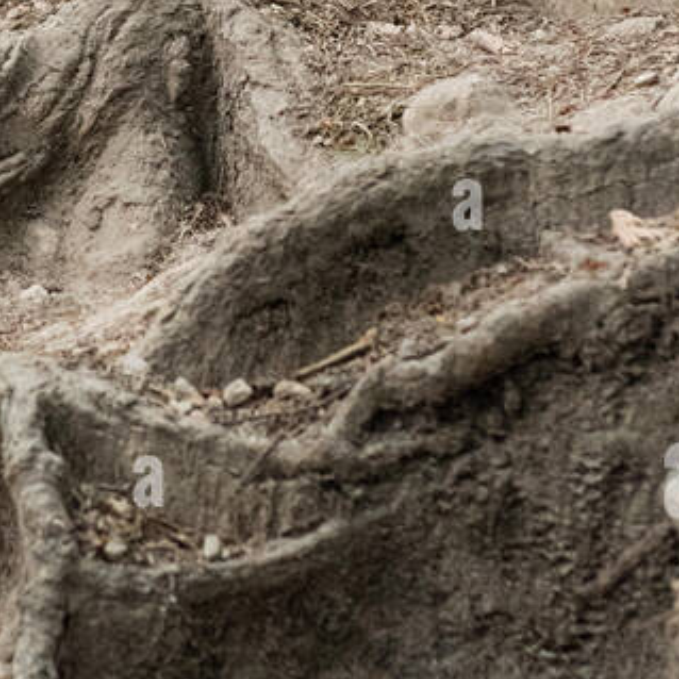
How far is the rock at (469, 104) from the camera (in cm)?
544.5
